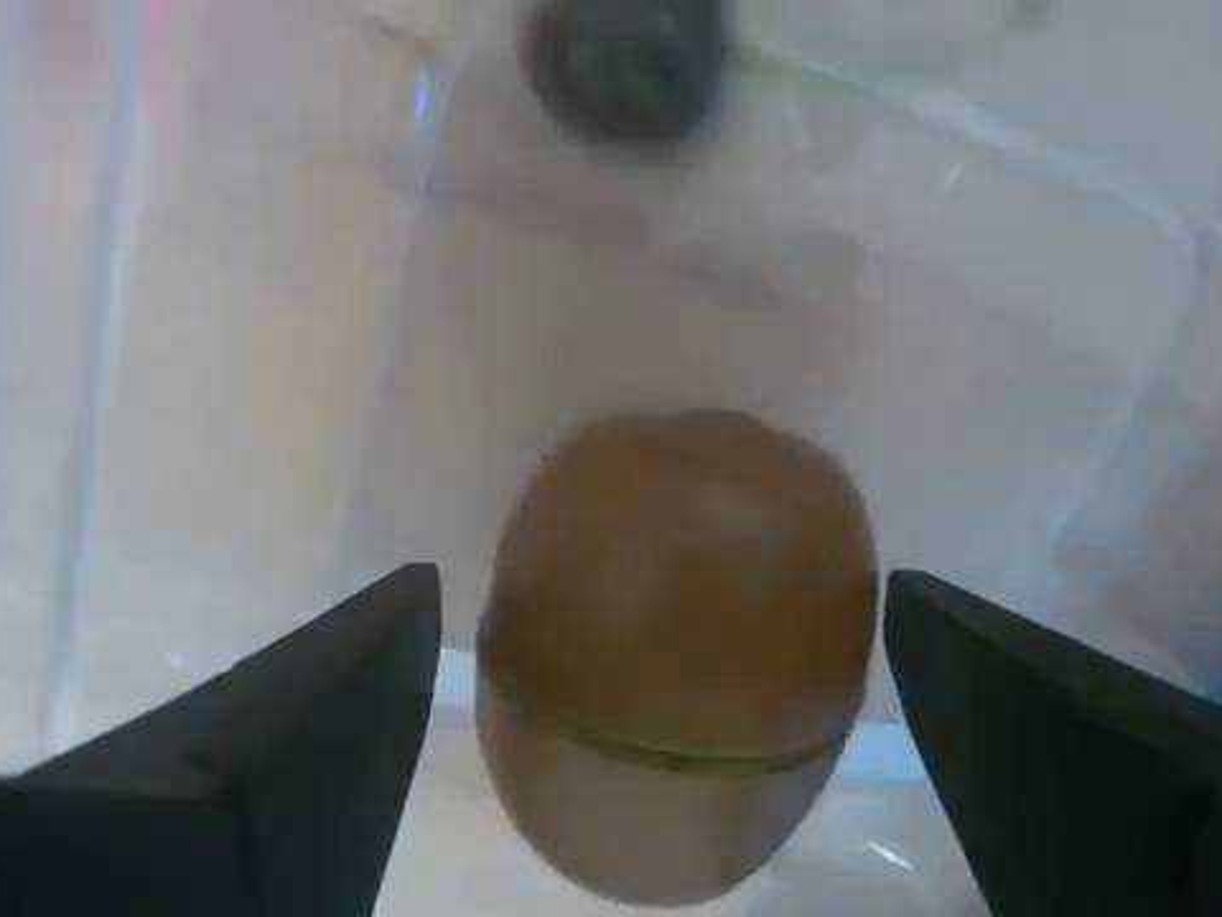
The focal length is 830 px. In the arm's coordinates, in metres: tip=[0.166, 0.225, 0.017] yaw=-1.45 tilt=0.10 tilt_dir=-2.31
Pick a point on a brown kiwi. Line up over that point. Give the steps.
Brown kiwi: pixel (675, 650)
Going straight down, the gripper lands at: (678, 600)
Offset right in the image ≈ -0.003 m
Offset up in the image ≈ 0.002 m
Image right, in the arm's axes = (cos(yaw), sin(yaw)) = (cos(-1.45), sin(-1.45)) = (0.121, -0.993)
Image up, in the arm's axes = (-sin(yaw), cos(yaw)) = (0.993, 0.121)
Move = offset right × image right + offset up × image up = -0.003 × (0.121, -0.993) + 0.002 × (0.993, 0.121) = (0.002, 0.003) m
Goal = tip + move = (0.166, 0.225) + (0.002, 0.003) = (0.168, 0.228) m
Distance to move = √(0.002² + 0.003²) = 0.004 m
Lined up already (within 0.02 m)? 0.004 < 0.02, so yes
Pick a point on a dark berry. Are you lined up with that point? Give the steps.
Dark berry: pixel (612, 62)
Going straight down, the gripper lands at: (678, 600)
Offset right in the image ≈ -0.007 m
Offset up in the image ≈ 0.064 m
Image right, in the arm's axes = (cos(yaw), sin(yaw)) = (cos(-1.45), sin(-1.45)) = (0.121, -0.993)
Image up, in the arm's axes = (-sin(yaw), cos(yaw)) = (0.993, 0.121)
Move = offset right × image right + offset up × image up = -0.007 × (0.121, -0.993) + 0.064 × (0.993, 0.121) = (0.063, 0.015) m
Goal = tip + move = (0.166, 0.225) + (0.063, 0.015) = (0.229, 0.240) m
Distance to move = √(0.063² + 0.015²) = 0.065 m
Lined up (within 0.02 m)? 0.065 ≥ 0.02, so no
